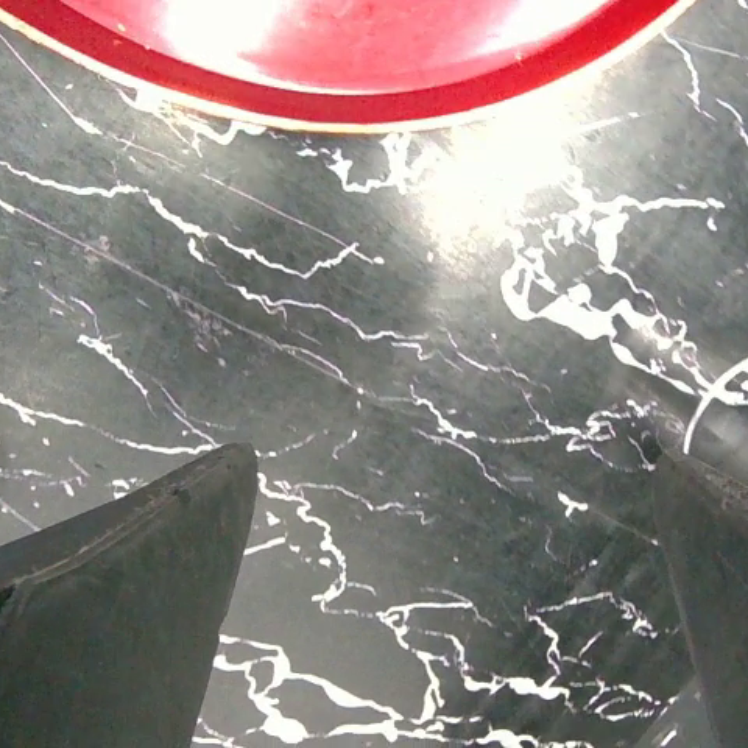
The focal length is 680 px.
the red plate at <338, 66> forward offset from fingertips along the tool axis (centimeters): 11.7
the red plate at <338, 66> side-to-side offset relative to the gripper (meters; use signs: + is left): +0.034
